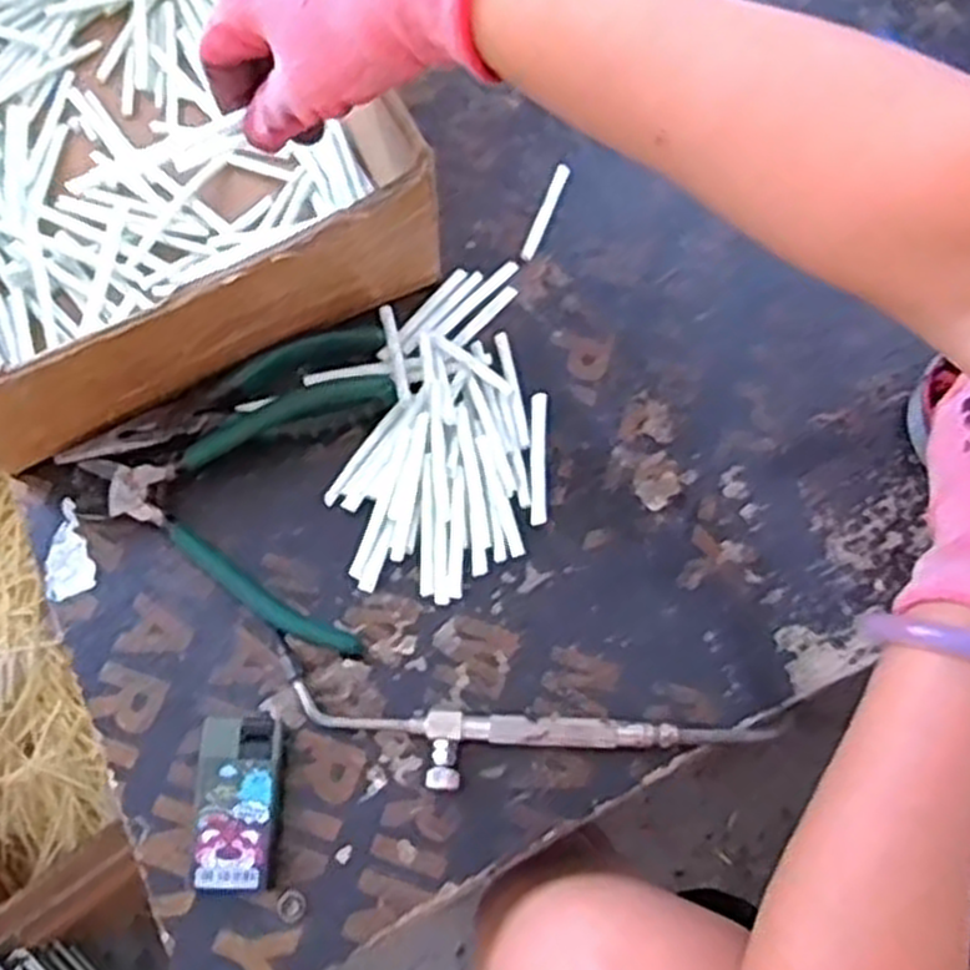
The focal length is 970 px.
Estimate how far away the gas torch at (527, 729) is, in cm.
41.0
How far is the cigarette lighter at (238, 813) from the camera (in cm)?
40.4
